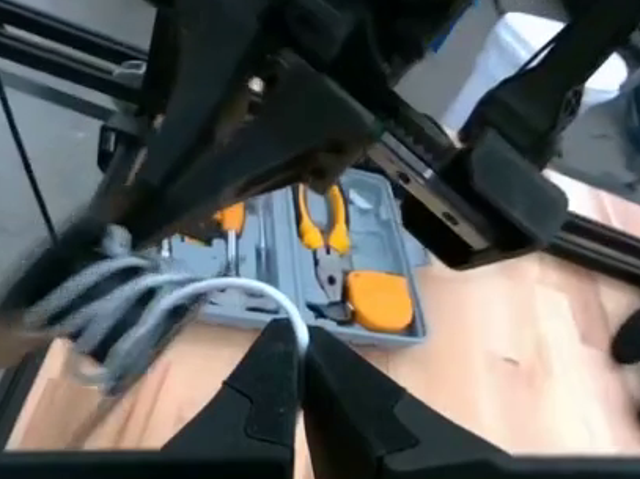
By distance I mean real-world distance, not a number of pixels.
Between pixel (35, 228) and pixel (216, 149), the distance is 122.6 cm.
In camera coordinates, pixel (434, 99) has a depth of 221.2 cm.
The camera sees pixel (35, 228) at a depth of 117.8 cm.
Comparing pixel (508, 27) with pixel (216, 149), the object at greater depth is pixel (508, 27).
